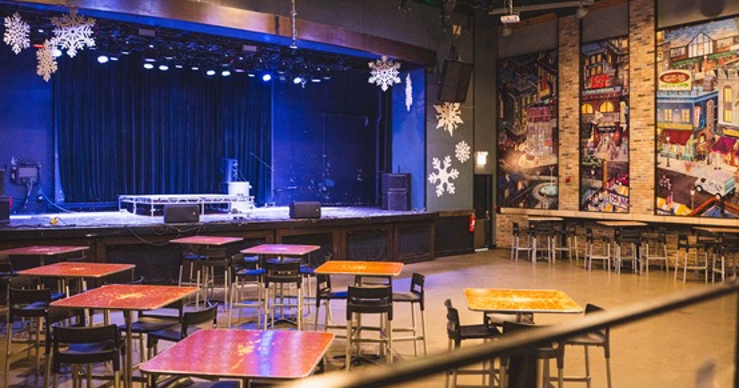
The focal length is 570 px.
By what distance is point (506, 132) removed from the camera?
12.8m

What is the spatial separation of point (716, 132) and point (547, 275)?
379 centimetres

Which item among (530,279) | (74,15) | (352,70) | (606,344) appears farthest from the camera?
(352,70)

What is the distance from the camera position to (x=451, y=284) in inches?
345

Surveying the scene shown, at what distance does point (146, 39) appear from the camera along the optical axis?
933cm

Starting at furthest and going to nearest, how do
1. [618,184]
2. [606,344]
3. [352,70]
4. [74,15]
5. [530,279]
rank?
[352,70]
[618,184]
[530,279]
[74,15]
[606,344]

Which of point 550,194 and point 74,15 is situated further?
point 550,194

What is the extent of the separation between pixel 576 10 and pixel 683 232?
474 centimetres

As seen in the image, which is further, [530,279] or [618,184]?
[618,184]

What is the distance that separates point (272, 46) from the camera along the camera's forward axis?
1011 cm

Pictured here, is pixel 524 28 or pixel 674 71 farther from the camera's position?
pixel 524 28

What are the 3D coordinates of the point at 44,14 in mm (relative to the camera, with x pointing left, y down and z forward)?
(4682, -2598, 8062)

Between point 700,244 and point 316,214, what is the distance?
6343 millimetres

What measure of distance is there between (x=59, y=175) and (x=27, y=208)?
933 mm

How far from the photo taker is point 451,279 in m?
9.22

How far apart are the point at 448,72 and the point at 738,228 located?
5.71 m

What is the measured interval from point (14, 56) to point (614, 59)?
11.5m

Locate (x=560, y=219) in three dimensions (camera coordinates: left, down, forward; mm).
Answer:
(-3899, 510, 11580)

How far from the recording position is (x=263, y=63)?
11.0m

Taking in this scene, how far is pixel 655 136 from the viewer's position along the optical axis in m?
10.4

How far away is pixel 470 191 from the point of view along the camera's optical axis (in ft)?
40.4

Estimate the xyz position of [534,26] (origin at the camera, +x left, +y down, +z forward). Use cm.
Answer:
(-359, -366, 1223)

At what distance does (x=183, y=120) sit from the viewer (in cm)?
1299
